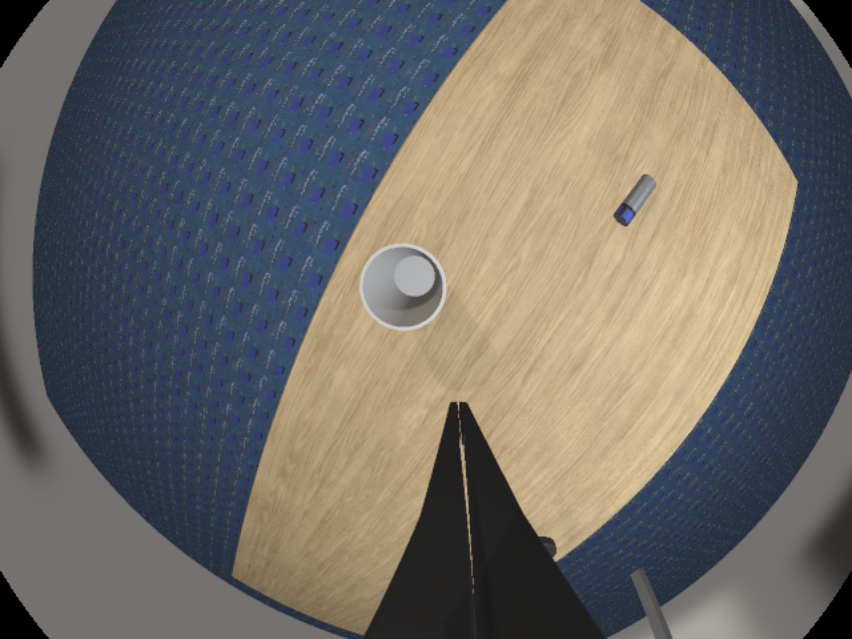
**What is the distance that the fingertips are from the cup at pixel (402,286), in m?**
0.229 m

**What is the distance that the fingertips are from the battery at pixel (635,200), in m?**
0.316 m

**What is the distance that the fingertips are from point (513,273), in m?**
0.237 m

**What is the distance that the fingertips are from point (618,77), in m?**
0.427 m

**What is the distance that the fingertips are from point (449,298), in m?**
0.226 m

